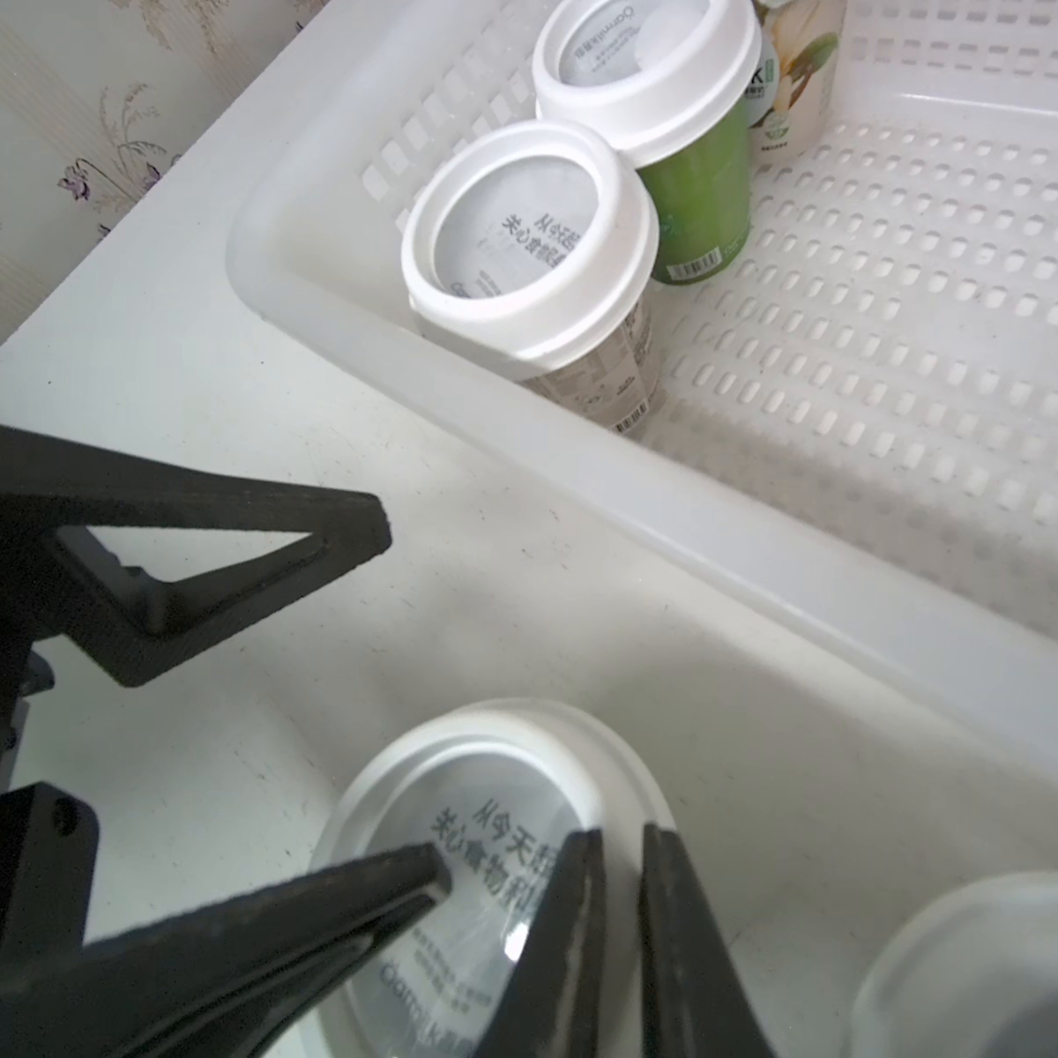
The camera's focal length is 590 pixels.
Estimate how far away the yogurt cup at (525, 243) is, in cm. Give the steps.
True size ≈ 7.2 cm
Edges: (421, 192), (644, 301)
Size in the image = √((644 − 421)² + (301 − 192)²) = 248 px
Depth = focal length × true size / size in the image = 590 × 7.2 / 248 = 17.1 cm
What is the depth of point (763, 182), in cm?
25.4
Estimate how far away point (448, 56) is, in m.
0.183
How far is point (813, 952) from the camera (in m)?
0.149
